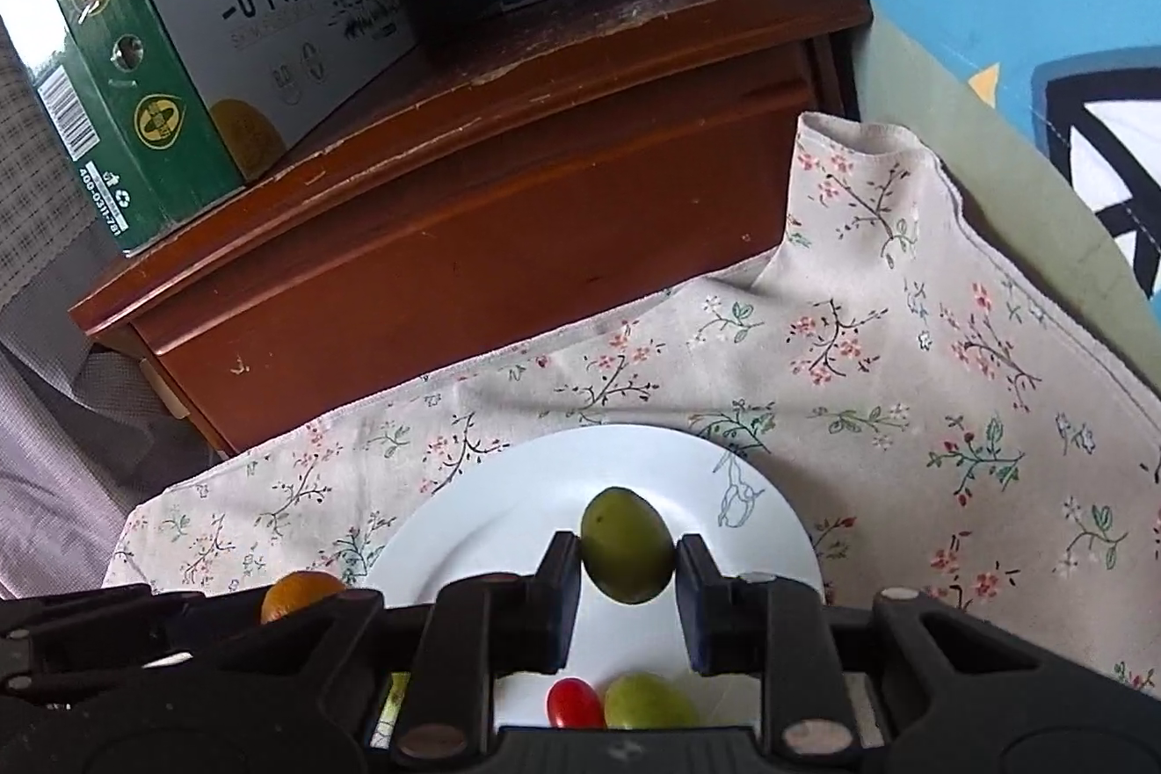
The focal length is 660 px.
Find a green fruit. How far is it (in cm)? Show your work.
Location: (625, 543)
Endpoints: (586, 508), (665, 587)
Span in pixels = √((665 - 586)² + (587 - 508)²) = 112 px
Actual span ≈ 2.5 cm
Distance = focal length · actual span / span in pixels = 660 · 2.5 / 112 = 14.7 cm
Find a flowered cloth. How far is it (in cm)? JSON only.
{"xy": [947, 436], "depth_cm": 24.9}
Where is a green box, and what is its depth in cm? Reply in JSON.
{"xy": [191, 16], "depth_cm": 23.5}
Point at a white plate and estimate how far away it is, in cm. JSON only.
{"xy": [498, 516], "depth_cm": 29.9}
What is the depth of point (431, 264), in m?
0.341
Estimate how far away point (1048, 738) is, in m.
0.049
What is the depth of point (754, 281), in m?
0.355
